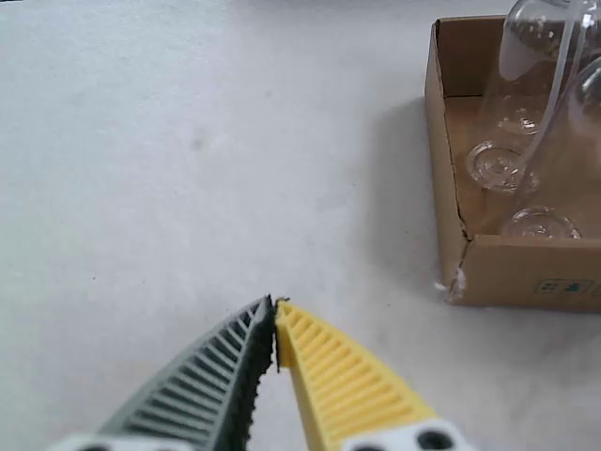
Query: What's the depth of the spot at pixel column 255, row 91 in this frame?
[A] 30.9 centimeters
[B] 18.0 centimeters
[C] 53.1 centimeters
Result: A
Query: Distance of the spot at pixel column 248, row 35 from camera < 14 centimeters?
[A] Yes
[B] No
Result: B
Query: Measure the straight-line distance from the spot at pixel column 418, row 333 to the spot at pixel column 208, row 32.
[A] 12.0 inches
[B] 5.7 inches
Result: A
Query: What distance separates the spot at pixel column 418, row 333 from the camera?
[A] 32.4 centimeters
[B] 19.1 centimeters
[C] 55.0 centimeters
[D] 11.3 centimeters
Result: B
